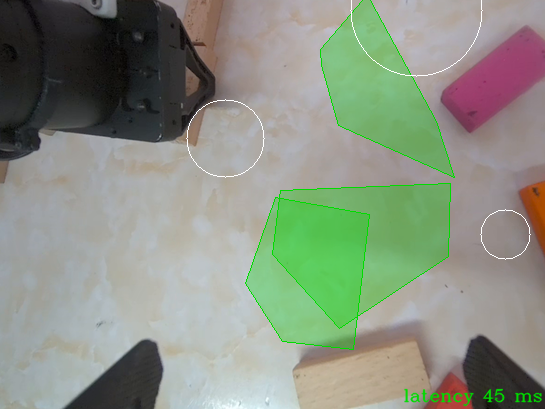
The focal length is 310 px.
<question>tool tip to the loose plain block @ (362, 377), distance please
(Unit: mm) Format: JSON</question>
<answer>{"answer_mm": 106}</answer>
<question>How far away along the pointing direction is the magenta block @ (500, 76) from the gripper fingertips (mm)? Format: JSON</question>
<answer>{"answer_mm": 132}</answer>
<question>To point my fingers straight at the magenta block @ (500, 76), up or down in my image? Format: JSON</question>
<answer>{"answer": "up"}</answer>
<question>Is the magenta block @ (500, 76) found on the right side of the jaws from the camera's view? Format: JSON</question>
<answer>{"answer": true}</answer>
